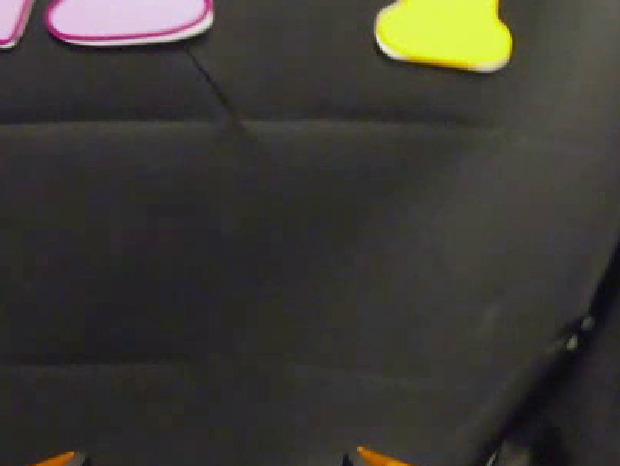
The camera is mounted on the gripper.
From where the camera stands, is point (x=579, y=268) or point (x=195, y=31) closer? point (x=195, y=31)
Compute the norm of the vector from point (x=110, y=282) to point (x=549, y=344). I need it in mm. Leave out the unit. 677
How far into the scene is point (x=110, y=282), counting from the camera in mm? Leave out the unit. 548
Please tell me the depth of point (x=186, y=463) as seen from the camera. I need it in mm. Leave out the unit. 712
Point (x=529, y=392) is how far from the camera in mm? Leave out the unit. 760
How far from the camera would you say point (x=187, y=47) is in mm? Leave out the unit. 440
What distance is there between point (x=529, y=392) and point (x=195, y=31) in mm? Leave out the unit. 792
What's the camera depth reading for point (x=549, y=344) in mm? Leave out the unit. 736
